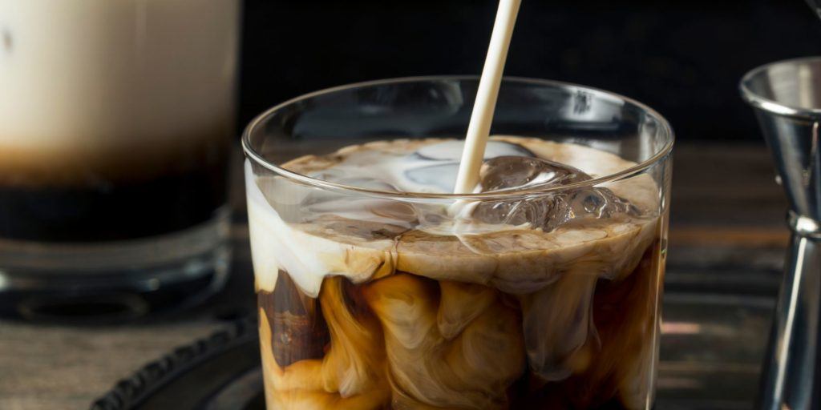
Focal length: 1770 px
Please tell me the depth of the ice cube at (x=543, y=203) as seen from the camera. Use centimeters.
33.3
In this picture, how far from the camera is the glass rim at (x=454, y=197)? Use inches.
12.8
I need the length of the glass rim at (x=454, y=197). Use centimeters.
8.4
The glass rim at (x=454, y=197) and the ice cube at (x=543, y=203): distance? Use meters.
0.019
